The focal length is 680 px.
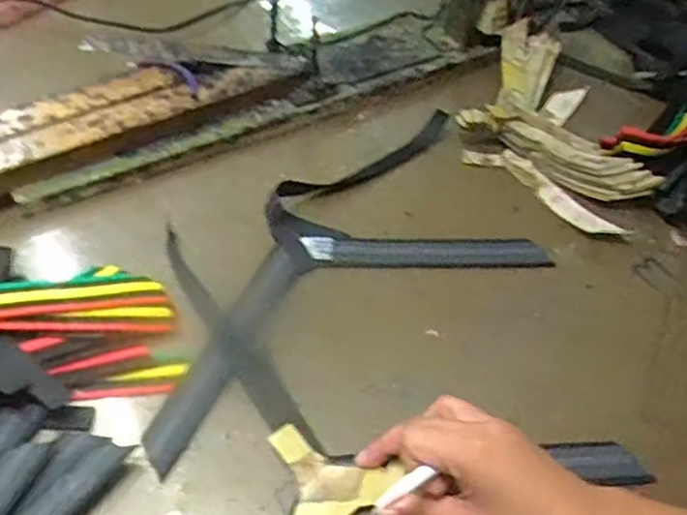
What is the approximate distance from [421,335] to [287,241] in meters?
0.14

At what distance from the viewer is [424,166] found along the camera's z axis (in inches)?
24.36

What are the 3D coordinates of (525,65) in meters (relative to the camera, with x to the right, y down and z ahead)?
(0.189, -0.199, 0.703)

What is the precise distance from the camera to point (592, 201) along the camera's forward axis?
59.6cm

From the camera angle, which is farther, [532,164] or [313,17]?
[313,17]

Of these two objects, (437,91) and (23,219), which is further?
(437,91)

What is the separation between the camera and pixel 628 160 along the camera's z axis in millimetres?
601

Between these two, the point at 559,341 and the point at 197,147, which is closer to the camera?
the point at 559,341

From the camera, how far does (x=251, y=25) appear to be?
0.79 meters

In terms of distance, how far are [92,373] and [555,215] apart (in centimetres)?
40.0

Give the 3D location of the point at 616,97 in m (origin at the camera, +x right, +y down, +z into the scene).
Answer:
(0.290, -0.170, 0.722)

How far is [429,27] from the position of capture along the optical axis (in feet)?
2.49

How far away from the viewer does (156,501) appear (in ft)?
1.35

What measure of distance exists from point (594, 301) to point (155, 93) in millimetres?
415

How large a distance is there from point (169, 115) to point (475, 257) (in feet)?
0.95

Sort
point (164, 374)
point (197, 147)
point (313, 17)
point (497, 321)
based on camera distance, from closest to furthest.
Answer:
1. point (164, 374)
2. point (497, 321)
3. point (197, 147)
4. point (313, 17)

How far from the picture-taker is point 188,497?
1.363 ft

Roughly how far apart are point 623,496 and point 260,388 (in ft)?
0.77

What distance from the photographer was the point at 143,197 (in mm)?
573

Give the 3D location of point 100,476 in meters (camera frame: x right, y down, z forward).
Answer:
(-0.149, 0.134, 0.415)

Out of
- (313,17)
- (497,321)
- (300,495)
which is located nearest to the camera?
(300,495)

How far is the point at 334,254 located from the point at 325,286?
0.03 m

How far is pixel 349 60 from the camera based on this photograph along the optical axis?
703 mm
